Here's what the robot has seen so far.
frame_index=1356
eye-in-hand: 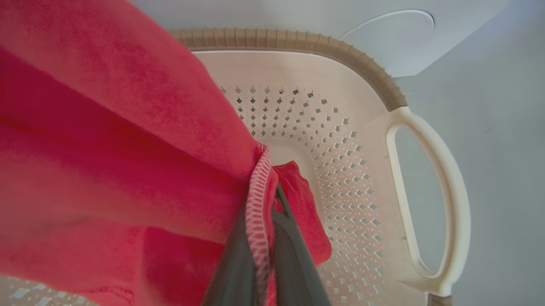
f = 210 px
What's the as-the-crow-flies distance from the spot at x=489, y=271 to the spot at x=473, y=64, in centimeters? ~29.8 centimetres
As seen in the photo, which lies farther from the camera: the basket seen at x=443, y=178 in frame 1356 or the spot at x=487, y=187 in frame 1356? The spot at x=487, y=187 in frame 1356 is more distant.
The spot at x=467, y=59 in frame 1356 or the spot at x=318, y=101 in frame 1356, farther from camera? The spot at x=467, y=59 in frame 1356, by depth.
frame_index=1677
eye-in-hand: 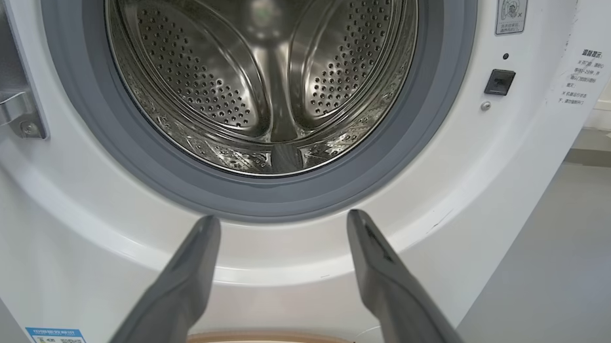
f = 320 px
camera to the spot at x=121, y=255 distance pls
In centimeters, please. That's 30.0 centimetres.
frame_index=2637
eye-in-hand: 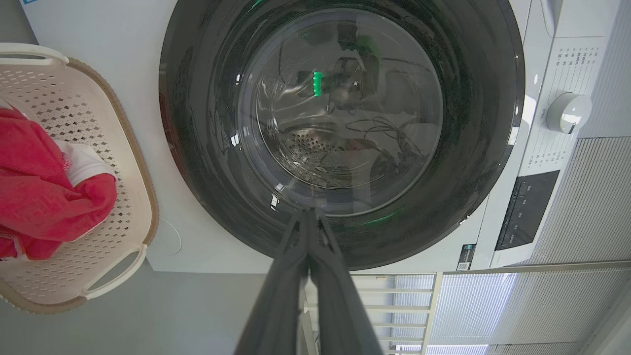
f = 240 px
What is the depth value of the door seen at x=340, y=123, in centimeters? Roughly 34.7 centimetres.
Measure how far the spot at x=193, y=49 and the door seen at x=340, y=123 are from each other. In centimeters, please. Approximately 20.6 centimetres.
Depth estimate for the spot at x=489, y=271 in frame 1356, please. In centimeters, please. It's about 23.5 centimetres away.
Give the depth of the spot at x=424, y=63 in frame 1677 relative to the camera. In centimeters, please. 26.9 centimetres.
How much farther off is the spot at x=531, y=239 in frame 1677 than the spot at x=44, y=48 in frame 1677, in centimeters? 59.7 centimetres behind.
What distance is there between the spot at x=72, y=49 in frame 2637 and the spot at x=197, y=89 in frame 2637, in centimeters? I get 21.0 centimetres.
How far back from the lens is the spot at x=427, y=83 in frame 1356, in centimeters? Depth: 28.9 centimetres.
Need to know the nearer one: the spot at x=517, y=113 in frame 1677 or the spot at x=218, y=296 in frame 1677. Closer: the spot at x=517, y=113 in frame 1677
